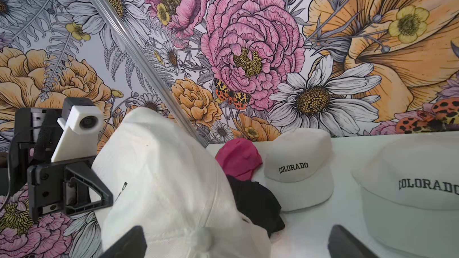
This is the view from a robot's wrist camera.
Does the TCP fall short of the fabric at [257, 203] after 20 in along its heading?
No
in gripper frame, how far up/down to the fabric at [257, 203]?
You'd move 9.5 in down.
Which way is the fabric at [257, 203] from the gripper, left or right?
Confirmed: right.
